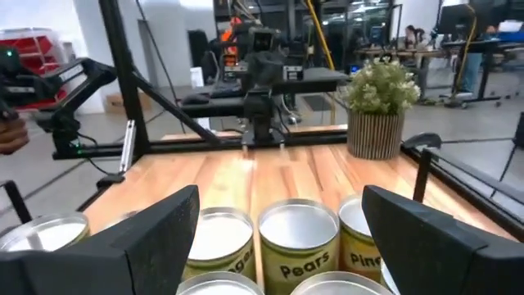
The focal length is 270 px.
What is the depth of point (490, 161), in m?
2.437
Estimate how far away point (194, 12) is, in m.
4.869
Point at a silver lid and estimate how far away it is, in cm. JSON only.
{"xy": [297, 221], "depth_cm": 22.5}
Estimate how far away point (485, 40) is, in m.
3.842
